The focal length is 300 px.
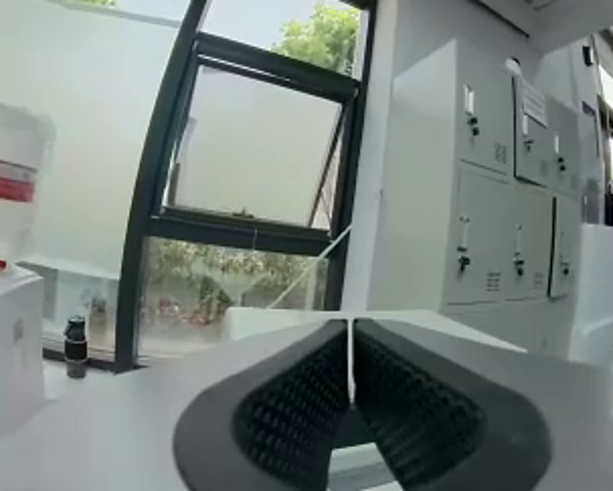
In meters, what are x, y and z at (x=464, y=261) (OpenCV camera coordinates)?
(0.472, 0.064, 0.861)

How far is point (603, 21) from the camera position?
1.069 metres

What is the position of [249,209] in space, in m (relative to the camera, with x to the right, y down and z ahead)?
(-0.301, -0.187, 1.612)

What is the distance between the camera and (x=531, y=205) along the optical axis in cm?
97.4

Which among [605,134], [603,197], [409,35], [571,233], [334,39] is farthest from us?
[605,134]

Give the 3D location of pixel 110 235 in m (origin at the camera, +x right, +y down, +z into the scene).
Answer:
(-0.875, -0.015, 1.287)

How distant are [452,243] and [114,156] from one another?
1411 mm

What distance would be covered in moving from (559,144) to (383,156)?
2.689ft

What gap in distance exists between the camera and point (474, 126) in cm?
84.2

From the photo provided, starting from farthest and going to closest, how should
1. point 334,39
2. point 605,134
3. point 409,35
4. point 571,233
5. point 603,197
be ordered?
point 605,134 > point 603,197 > point 334,39 > point 409,35 > point 571,233

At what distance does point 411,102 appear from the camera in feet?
3.511

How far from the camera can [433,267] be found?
901 mm

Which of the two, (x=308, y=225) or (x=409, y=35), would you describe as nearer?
(x=409, y=35)

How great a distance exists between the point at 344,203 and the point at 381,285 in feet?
1.619

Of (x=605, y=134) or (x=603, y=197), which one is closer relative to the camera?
(x=603, y=197)

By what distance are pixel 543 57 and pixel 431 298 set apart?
2297 millimetres

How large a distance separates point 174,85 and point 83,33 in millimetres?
598

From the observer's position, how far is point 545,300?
1045 millimetres

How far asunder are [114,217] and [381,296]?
1.186m

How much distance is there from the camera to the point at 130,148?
125.9 cm

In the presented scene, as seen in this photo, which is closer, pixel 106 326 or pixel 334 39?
pixel 106 326

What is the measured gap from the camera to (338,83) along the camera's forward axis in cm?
145.5

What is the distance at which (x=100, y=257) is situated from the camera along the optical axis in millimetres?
1287
